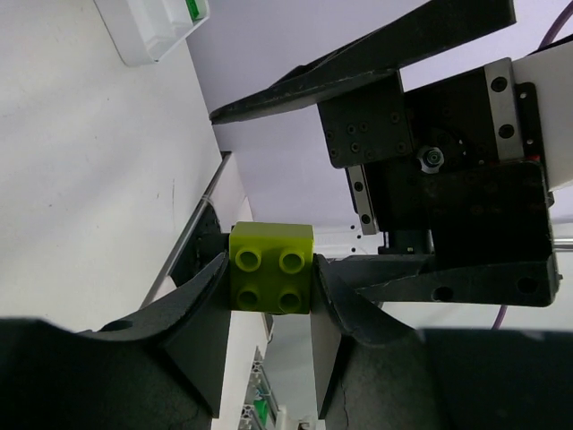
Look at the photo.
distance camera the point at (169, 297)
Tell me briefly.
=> The distance between the lens and the point at (169, 297) is 3.7in.
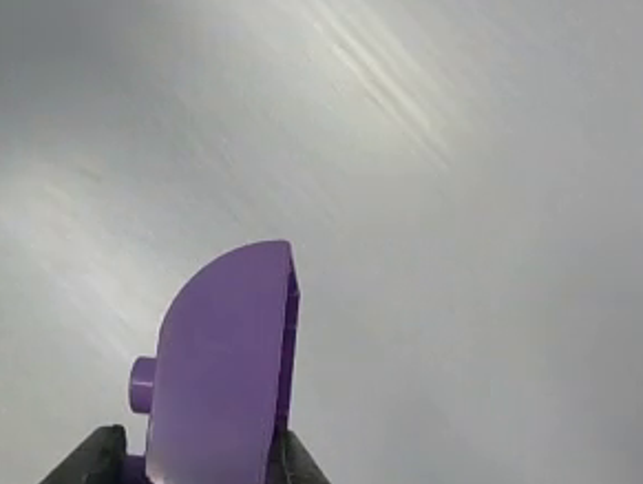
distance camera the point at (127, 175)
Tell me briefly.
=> The distance between the lens and the point at (127, 175) is 13.6in.
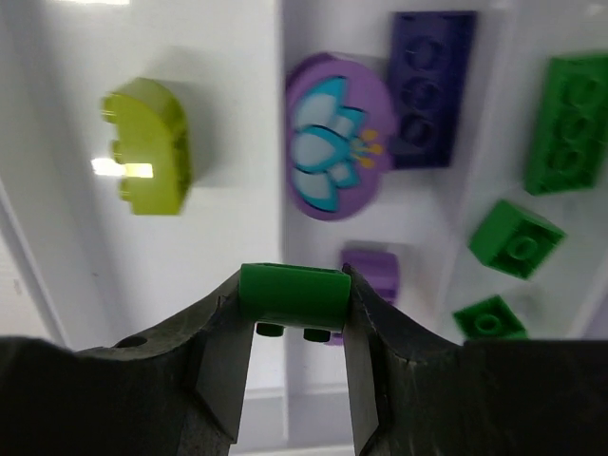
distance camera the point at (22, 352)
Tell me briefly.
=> The distance between the lens and the point at (22, 352) is 1.3in.
